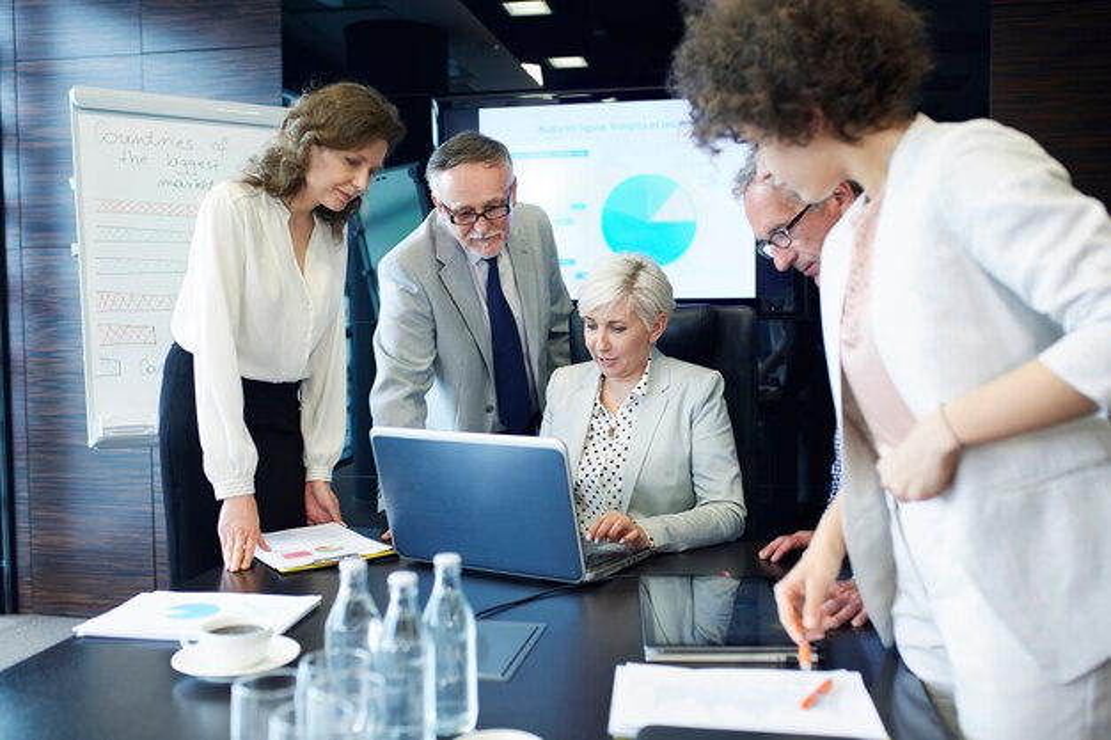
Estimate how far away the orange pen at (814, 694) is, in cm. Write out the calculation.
Edge pixels: (801, 709), (832, 680)
Actual size parallel to the image plane ≈ 4.7 cm
Size in pixels = √((832 - 801)² + (709 - 680)²) = 42 px
Focal length ≈ 1010 px
Distance from the camera = focal length × actual size / size in pixels = 1010 × 4.7 / 42 = 113.0 cm
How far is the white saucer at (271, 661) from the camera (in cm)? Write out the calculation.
Edge pixels: (171, 666), (299, 654)
Actual size parallel to the image plane ≈ 15.6 cm
Size in pixels = √((299 - 171)² + (666 - 654)²) = 129 px
Distance from the camera = focal length × actual size / size in pixels = 1010 × 15.6 / 129 = 122.1 cm
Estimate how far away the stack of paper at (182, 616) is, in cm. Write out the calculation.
Edge pixels: (86, 620), (300, 620)
Actual size parallel to the image plane ≈ 30.3 cm
Size in pixels = 300 - 86 = 214 px
Distance from the camera = focal length × actual size / size in pixels = 1010 × 30.3 / 214 = 143.0 cm
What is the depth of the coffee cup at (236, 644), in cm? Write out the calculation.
Edge pixels: (187, 645), (269, 645)
Actual size parallel to the image plane ≈ 9.7 cm
Size in pixels = 269 - 187 = 82 px
Distance from the camera = focal length × actual size / size in pixels = 1010 × 9.7 / 82 = 119.5 cm
